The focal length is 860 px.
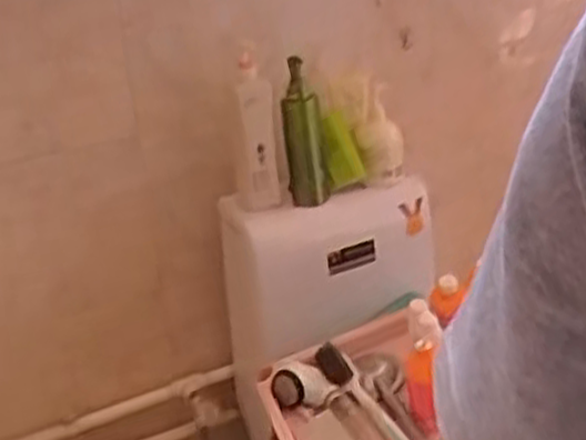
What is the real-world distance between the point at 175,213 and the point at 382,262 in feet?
1.213

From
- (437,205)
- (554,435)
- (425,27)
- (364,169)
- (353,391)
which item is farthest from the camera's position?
(437,205)

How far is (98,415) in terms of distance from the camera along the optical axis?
156.5 cm

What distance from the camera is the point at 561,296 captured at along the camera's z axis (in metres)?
0.291

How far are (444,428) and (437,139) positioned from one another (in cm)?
140.5

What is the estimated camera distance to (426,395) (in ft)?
3.675

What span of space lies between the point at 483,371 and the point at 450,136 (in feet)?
4.765

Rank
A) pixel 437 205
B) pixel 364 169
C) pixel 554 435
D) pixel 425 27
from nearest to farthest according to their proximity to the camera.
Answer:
pixel 554 435, pixel 364 169, pixel 425 27, pixel 437 205

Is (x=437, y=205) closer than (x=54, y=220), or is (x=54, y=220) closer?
(x=54, y=220)

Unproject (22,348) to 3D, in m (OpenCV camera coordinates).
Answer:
(-0.465, 0.220, 1.494)

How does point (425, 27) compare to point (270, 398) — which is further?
point (425, 27)

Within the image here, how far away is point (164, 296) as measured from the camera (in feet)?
5.114

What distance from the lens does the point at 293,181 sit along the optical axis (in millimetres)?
1381

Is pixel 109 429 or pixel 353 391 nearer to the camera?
pixel 353 391

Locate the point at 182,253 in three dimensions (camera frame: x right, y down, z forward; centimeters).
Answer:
(-20.0, 6.1, 155.9)

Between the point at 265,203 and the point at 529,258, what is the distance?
3.642ft

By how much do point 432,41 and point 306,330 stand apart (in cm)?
58.5

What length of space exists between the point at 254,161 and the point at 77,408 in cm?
56.8

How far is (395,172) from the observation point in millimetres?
1440

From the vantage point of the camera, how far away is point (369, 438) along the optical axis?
1.160 m

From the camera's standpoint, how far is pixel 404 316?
1.314 m

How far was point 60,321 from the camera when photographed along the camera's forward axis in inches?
59.49

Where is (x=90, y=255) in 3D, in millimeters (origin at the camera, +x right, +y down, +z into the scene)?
(-352, 61, 1504)
